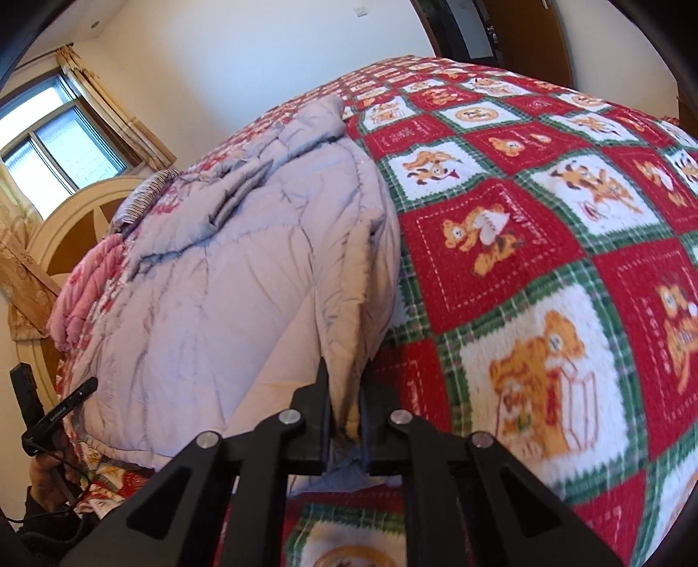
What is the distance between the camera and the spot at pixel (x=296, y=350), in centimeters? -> roughly 11.8 centimeters
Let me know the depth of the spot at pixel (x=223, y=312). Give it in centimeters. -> roughly 18.2 centimeters
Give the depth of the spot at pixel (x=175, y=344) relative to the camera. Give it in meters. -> roughly 0.191 meters
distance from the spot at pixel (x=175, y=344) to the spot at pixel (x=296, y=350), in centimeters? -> roughly 14.0 centimeters
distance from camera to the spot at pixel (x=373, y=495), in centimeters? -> roughly 11.8 centimeters
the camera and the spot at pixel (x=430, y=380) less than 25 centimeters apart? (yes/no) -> yes
